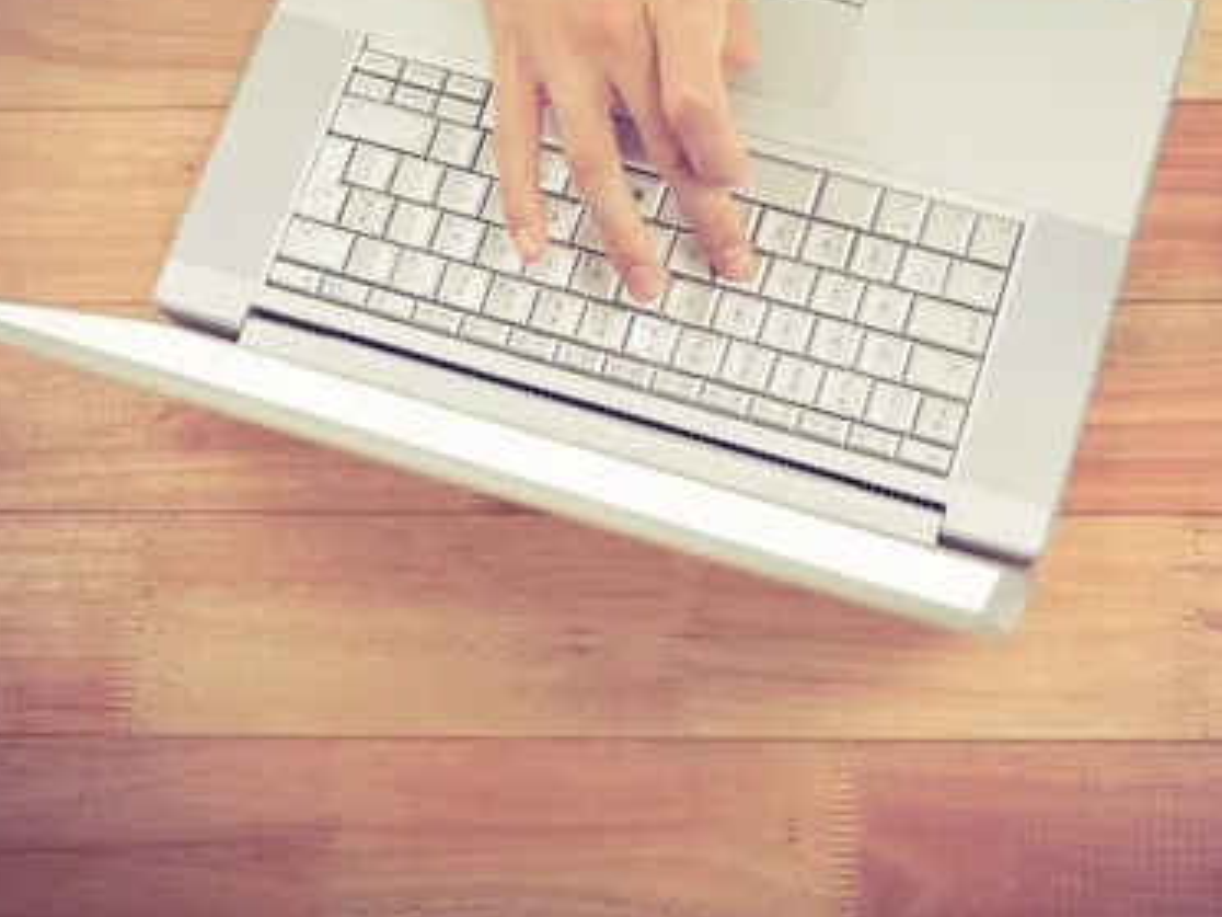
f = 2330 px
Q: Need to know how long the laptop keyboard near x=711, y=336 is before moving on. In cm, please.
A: Approx. 25.2 cm
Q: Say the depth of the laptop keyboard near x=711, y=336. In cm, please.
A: Approx. 83.9 cm
